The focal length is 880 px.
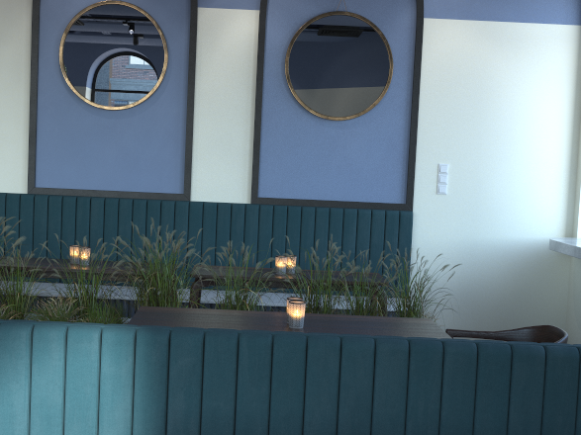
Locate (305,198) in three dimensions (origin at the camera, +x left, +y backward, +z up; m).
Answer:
(-0.12, -7.04, 0.15)

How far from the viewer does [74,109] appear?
6915mm

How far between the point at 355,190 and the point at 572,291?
75.1 inches

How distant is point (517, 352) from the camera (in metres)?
2.84

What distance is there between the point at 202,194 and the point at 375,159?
141cm

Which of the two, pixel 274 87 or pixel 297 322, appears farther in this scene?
pixel 274 87

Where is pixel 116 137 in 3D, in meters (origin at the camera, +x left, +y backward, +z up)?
(1.39, -6.94, 0.63)

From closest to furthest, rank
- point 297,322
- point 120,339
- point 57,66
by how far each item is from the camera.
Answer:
point 120,339 → point 297,322 → point 57,66

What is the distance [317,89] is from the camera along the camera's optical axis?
698 centimetres

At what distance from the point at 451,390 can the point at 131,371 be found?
1.03 m

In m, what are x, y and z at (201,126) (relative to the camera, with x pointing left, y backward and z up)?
(0.71, -6.97, 0.73)

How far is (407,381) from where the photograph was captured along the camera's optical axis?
283 centimetres

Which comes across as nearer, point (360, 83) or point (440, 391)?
point (440, 391)

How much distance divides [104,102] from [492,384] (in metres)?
4.82

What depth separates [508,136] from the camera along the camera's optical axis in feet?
23.2

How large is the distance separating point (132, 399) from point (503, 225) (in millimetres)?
4897

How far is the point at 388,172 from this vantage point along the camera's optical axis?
7.06m

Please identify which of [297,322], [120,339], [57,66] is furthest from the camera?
[57,66]

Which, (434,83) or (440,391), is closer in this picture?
(440,391)

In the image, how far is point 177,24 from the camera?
22.7 feet

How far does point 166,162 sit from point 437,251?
7.52 ft

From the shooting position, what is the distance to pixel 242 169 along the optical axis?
7006 millimetres

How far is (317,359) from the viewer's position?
2.81 m
